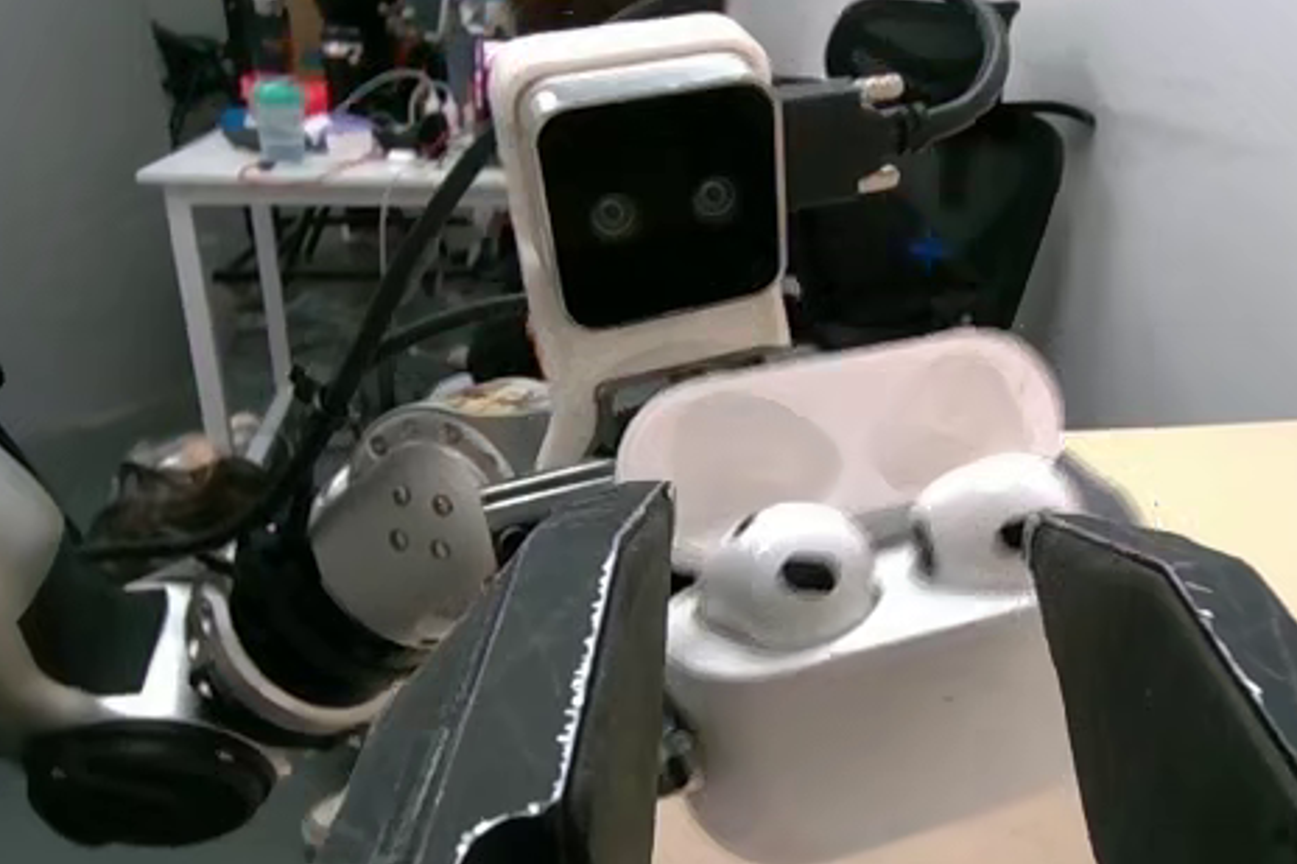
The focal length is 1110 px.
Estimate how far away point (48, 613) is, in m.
0.286
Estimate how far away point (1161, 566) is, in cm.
7.8
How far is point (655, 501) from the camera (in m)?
0.087
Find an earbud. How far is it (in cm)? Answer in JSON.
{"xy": [786, 580], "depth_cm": 15.1}
